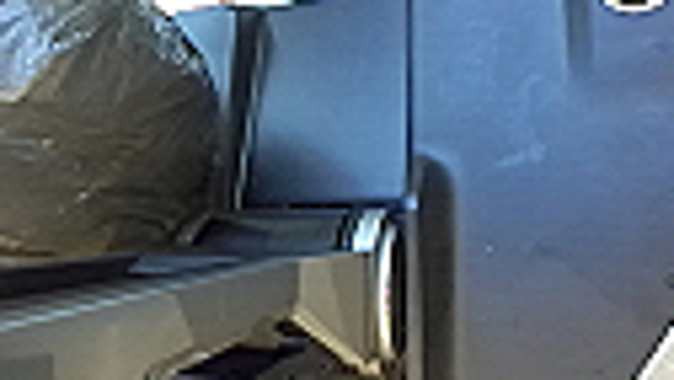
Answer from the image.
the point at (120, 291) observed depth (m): 0.16
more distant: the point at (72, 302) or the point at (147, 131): point at (147, 131)
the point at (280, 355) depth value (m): 0.29
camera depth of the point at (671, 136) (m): 0.37
